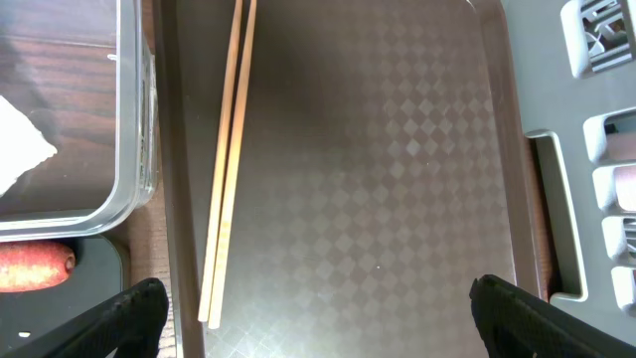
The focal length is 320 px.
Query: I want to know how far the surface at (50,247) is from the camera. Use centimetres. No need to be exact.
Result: 18 centimetres
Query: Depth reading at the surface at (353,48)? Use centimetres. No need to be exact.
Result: 27 centimetres
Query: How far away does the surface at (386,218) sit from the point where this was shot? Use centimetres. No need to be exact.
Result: 26 centimetres
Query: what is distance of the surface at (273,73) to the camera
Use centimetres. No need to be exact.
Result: 25 centimetres
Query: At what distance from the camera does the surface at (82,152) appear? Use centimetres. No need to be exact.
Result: 21 centimetres
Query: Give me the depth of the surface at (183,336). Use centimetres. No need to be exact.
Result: 21 centimetres
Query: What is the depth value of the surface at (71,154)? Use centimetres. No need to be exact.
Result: 21 centimetres
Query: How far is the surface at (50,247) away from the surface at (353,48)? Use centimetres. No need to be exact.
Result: 25 centimetres
